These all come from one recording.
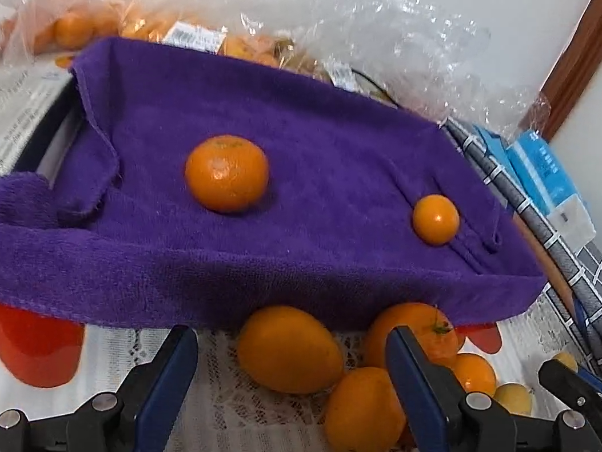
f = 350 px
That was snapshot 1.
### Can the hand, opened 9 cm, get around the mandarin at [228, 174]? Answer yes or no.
Yes

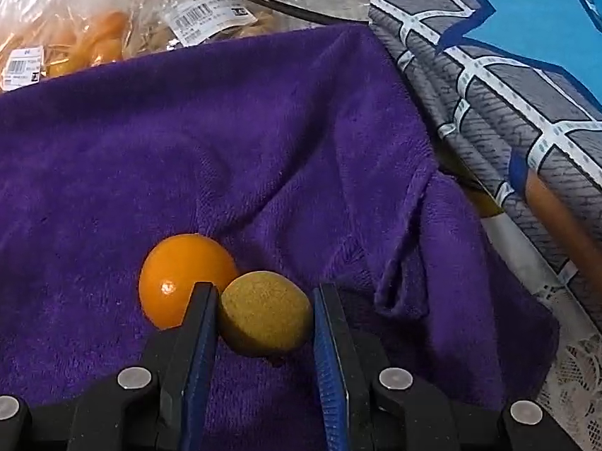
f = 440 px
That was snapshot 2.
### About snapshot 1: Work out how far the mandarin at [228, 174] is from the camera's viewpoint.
Measured from the camera, the mandarin at [228, 174] is 16.1 cm away.

